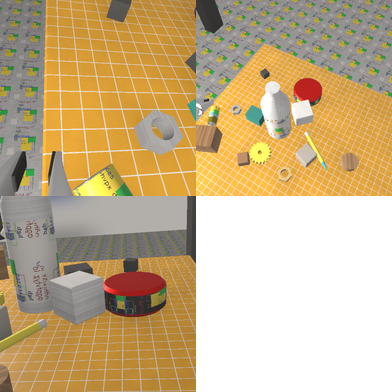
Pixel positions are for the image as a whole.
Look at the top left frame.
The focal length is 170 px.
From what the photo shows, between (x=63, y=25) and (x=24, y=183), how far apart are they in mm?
804

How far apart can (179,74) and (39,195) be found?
811 millimetres

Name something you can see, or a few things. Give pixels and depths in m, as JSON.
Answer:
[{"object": "nut", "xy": [164, 128], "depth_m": 0.133}]

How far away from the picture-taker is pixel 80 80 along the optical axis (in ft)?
0.473

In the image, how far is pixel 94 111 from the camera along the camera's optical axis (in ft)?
0.433

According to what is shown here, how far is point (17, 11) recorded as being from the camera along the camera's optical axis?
4.463 ft

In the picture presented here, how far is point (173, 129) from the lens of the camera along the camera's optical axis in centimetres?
12.5

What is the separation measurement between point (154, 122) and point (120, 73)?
53mm

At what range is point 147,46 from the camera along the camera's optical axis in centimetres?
19.2

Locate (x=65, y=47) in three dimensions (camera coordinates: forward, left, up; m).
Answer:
(0.161, 0.031, 0.049)

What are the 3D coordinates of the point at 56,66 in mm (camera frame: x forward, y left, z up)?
(146, 36, 28)

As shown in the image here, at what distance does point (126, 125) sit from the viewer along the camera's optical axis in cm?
13.3

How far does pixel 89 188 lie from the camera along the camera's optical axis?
8.2 centimetres

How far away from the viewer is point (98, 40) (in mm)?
177
